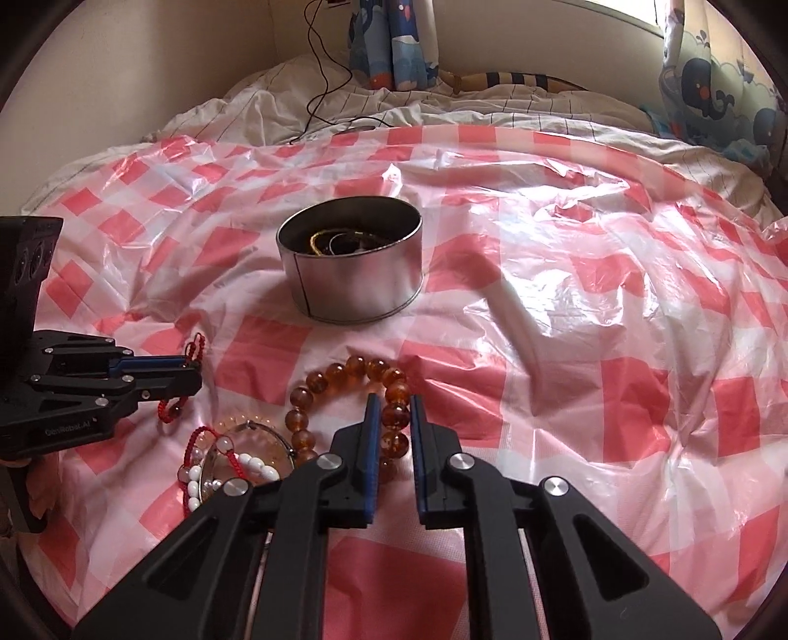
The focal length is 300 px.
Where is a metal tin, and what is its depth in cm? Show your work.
Pixel: (365, 285)
Opposite edges: (282, 261), (421, 258)
Apparent size = sqrt((421 - 282)**2 + (261 - 258)**2) = 139 px
Real size ~ 8.8 cm
Distance = focal length * real size / apparent size = 300 * 8.8 / 139 = 19.0 cm
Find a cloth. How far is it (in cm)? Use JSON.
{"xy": [595, 330], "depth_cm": 14.5}
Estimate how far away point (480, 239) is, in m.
0.22
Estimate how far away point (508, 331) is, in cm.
16.8
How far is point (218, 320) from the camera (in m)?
0.20
